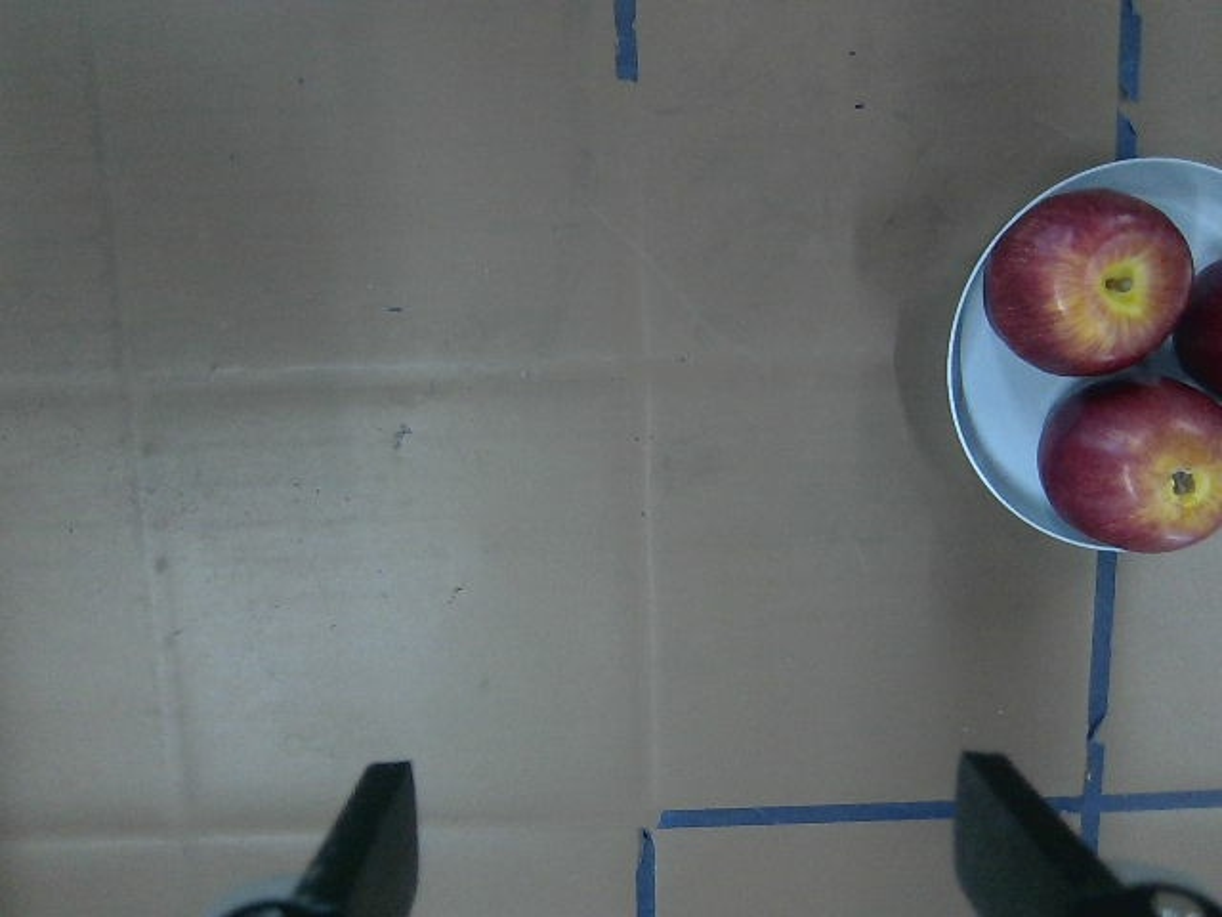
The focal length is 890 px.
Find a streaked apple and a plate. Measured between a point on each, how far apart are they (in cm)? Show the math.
Streaked apple: pixel (1089, 276), depth: about 35.2 cm
Plate: pixel (1003, 400), depth: about 41.8 cm
Offset across the image: about 4.5 cm
Depth offset = 41.8 - 35.2 = 6.6 cm
Straight-line distance = sqrt(offset across the image^2 + depth offset^2) = sqrt(4.5^2 + 6.6^2) = 8.0 cm
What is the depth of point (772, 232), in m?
0.416
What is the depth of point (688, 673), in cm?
45.0
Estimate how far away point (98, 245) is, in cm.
41.6
